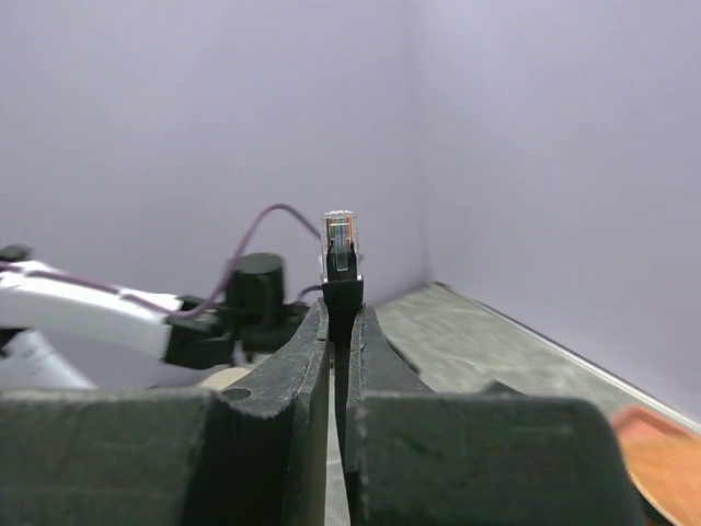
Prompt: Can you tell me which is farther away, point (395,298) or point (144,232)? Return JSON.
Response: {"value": "point (395,298)"}

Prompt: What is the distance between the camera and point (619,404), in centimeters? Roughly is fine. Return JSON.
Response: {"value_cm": 72}

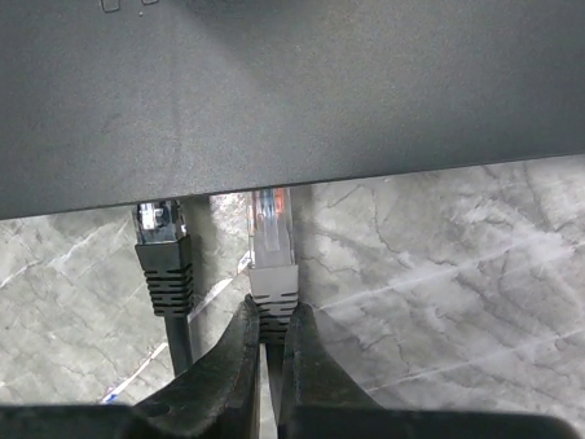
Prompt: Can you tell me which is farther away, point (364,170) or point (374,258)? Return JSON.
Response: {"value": "point (374,258)"}

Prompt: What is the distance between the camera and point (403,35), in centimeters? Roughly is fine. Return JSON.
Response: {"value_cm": 11}

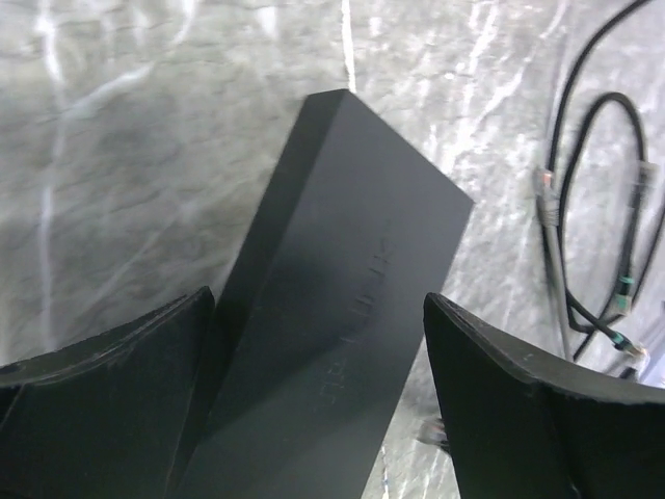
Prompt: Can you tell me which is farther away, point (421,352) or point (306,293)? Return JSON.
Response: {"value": "point (421,352)"}

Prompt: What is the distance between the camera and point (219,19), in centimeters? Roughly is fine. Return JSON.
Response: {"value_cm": 14}

